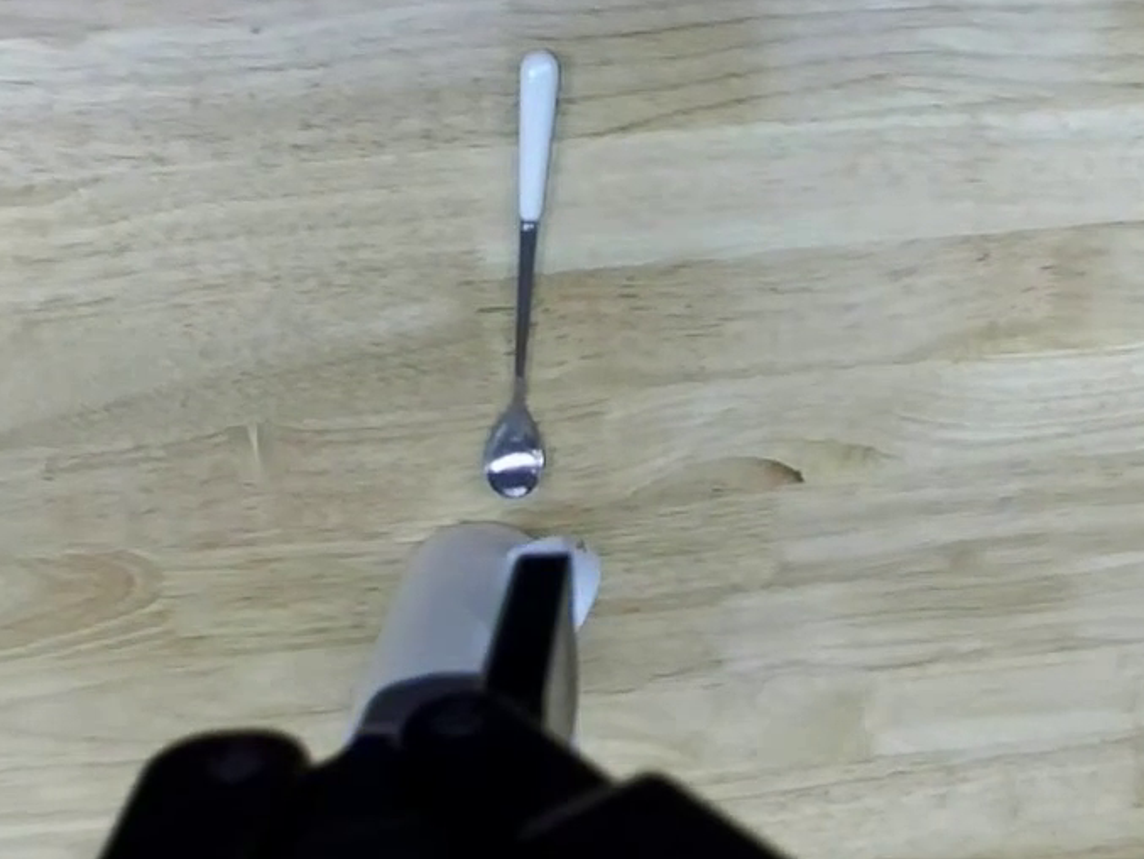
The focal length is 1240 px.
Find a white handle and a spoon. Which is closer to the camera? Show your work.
White handle: pixel (536, 71), depth ≈ 44.4 cm
Spoon: pixel (514, 460), depth ≈ 51.0 cm
Depths: 44.4 < 51.0
Closer: white handle
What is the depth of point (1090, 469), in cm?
53.9
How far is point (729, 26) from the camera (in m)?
0.448
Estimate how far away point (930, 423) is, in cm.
52.3
